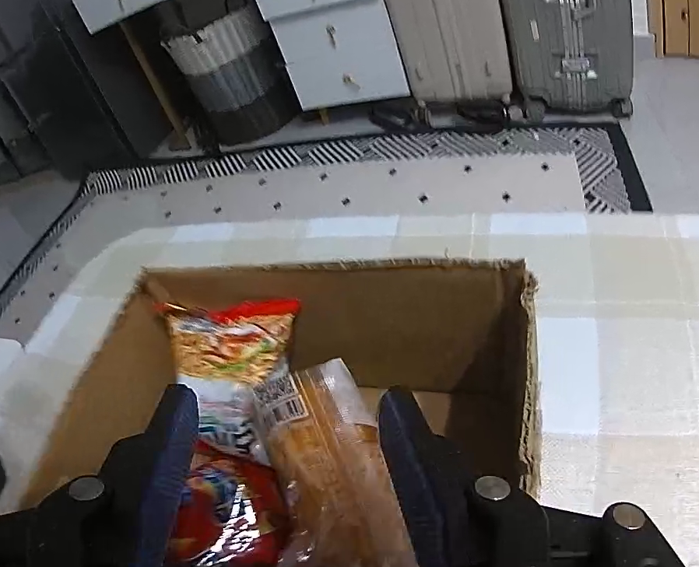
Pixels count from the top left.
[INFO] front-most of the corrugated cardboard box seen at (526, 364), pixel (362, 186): The corrugated cardboard box seen at (526, 364).
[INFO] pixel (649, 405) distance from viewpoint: 21 cm.
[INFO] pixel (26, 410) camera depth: 33 cm.
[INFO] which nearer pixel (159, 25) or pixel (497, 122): Pixel (497, 122).
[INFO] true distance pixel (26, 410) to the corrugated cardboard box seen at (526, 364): 39 cm.
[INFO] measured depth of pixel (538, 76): 111 cm.
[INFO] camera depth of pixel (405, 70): 123 cm.
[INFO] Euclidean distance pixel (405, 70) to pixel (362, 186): 38 cm.
